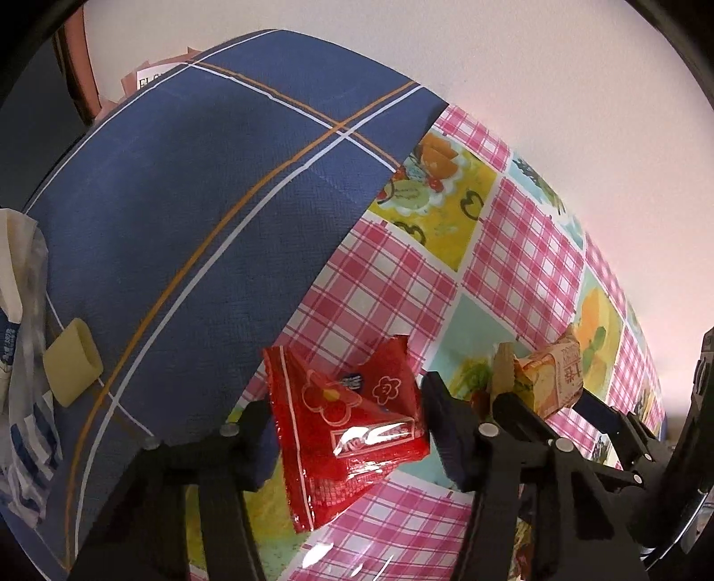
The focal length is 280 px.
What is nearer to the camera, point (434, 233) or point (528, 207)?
point (434, 233)

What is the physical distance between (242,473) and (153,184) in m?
0.17

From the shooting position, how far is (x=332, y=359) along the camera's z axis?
0.444ft

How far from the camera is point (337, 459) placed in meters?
0.08

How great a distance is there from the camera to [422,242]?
6.54 inches

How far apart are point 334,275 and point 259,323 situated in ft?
0.15

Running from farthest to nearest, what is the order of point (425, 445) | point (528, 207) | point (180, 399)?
point (528, 207) > point (180, 399) > point (425, 445)

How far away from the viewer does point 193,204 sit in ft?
0.43

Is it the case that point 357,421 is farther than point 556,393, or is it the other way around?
point 556,393

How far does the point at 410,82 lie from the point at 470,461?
1.046 feet

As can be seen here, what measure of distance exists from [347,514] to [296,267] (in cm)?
13.7

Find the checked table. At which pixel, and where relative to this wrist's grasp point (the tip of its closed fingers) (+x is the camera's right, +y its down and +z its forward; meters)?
(393, 286), offset (0.021, -0.046, 0.023)

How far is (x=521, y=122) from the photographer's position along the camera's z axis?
187 millimetres

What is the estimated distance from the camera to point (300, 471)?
0.08m

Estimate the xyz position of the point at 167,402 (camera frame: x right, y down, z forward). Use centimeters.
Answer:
(-9.4, 4.8, 10.7)

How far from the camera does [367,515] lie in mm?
120

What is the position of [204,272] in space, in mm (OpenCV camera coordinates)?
(-79, -17, 127)

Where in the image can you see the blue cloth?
[188,215]

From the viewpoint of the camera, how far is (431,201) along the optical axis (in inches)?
6.97
